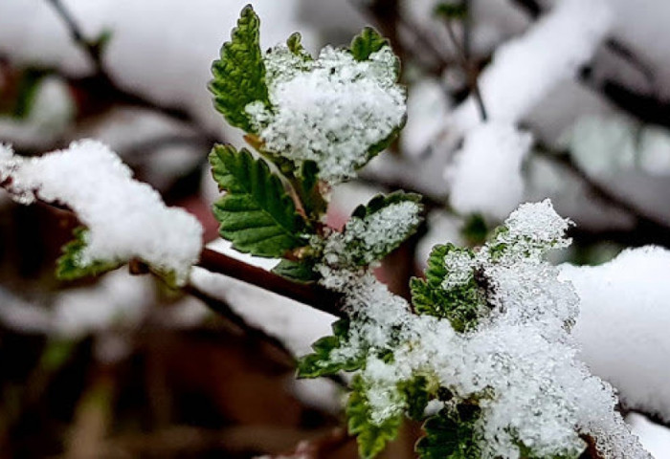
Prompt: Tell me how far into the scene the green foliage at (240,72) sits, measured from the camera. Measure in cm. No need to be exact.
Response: Around 21 cm.

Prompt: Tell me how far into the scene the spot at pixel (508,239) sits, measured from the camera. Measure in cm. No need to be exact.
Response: Around 21 cm.

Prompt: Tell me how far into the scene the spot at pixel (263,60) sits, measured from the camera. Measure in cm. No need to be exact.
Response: Around 21 cm.

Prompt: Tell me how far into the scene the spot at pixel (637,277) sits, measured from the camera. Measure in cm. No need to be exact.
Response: Around 24 cm.

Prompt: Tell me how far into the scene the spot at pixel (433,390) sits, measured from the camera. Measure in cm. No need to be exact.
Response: Around 20 cm.

